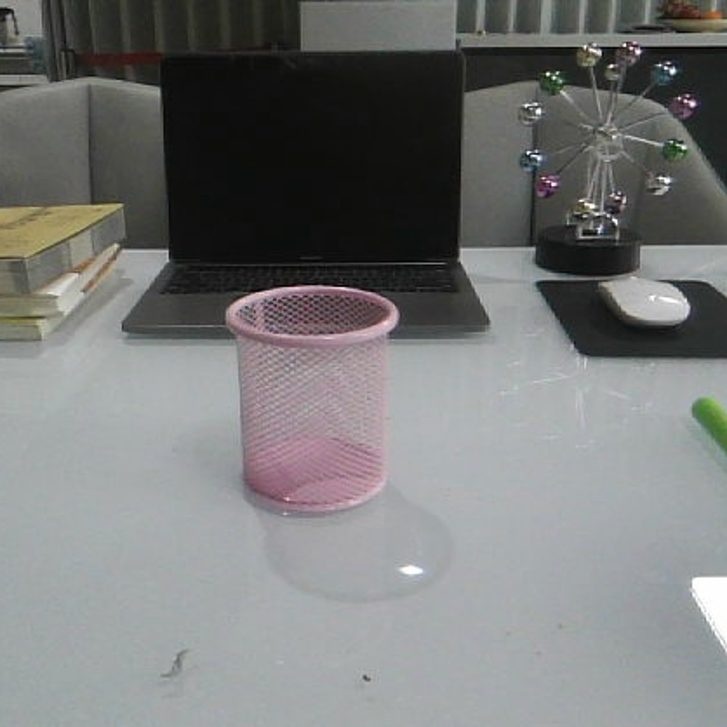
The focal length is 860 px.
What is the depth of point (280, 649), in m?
0.356
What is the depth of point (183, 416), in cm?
57.0
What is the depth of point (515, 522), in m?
0.446
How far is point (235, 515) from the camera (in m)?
0.455
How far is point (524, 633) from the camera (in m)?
0.366
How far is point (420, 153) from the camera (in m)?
0.860
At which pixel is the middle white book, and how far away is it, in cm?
(47, 301), 69.7 cm
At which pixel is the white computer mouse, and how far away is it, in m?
(633, 300), 0.706 m
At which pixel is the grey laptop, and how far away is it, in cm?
(322, 166), 86.4 cm
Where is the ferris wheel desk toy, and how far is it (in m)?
(586, 239), 0.877 m
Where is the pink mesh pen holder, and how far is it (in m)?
(313, 355), 0.413 m
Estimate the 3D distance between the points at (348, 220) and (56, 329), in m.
0.323
